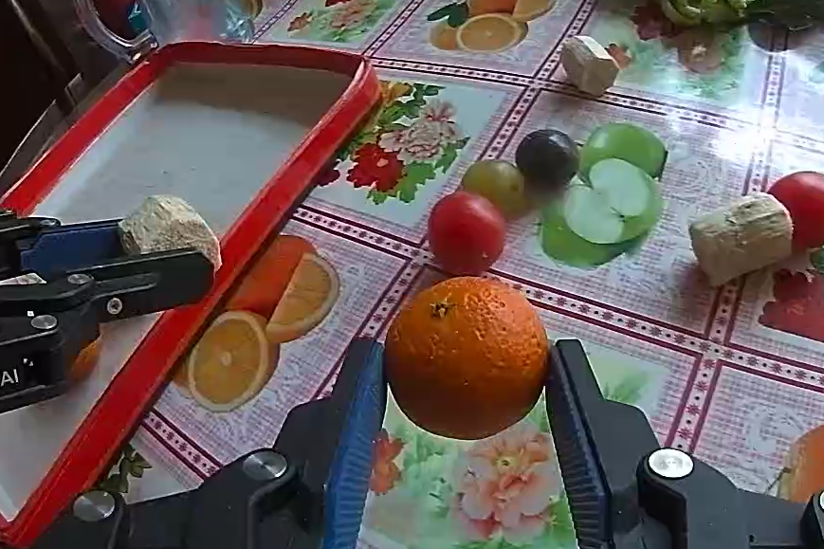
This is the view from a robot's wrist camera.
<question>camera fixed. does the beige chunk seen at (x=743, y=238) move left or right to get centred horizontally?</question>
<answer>left</answer>
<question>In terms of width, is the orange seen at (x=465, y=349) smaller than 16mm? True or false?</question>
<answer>false</answer>
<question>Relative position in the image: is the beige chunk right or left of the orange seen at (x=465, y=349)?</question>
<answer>right</answer>
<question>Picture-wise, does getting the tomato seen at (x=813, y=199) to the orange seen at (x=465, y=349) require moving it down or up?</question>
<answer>down</answer>
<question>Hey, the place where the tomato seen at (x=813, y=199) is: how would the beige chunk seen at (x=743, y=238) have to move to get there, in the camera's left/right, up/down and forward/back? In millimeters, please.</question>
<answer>33mm to the right, 14mm up and 2mm forward</answer>
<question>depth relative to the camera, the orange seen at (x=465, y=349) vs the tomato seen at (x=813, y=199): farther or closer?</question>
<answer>closer</answer>
